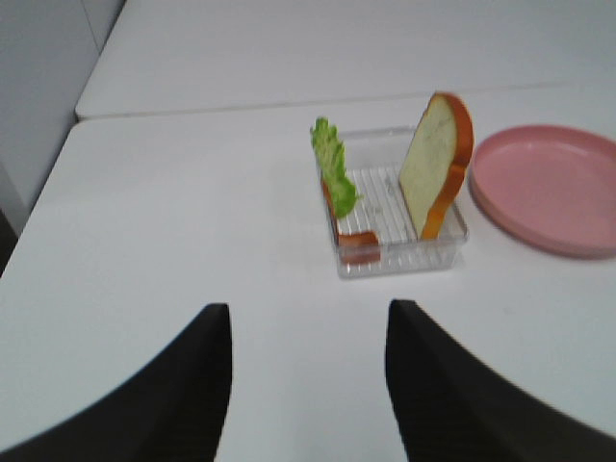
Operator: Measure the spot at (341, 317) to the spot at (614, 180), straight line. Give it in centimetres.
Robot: Approximately 38.4 cm.
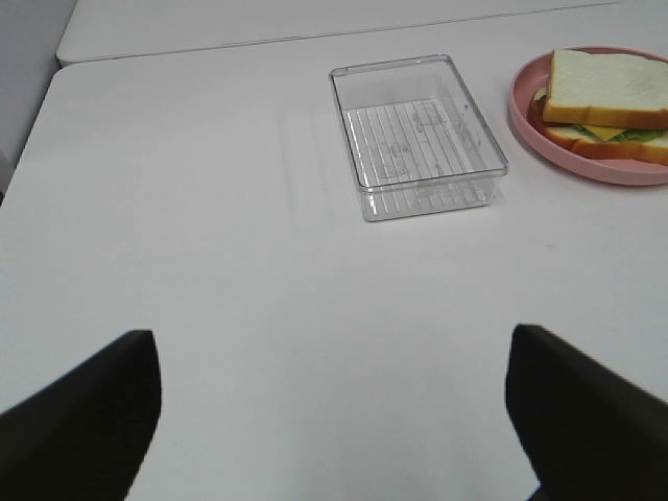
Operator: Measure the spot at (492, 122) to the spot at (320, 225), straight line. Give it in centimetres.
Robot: Approximately 23.3 cm.
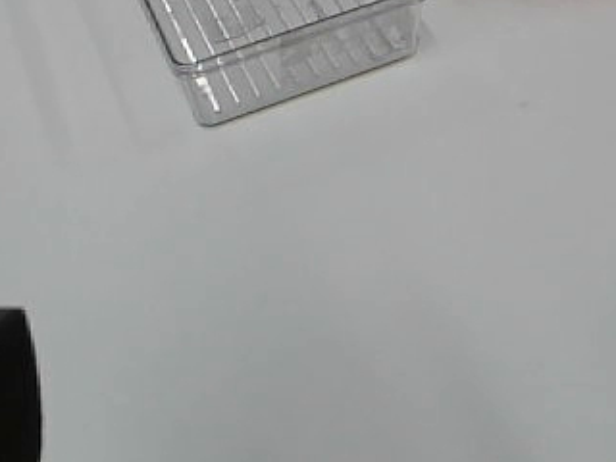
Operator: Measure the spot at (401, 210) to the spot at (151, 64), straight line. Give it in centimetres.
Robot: Approximately 16.2 cm.
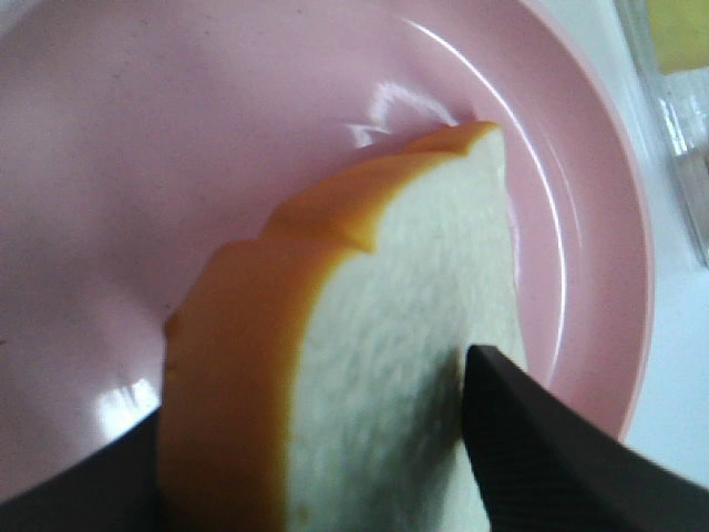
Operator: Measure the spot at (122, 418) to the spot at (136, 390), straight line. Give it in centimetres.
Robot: Approximately 0.8 cm.
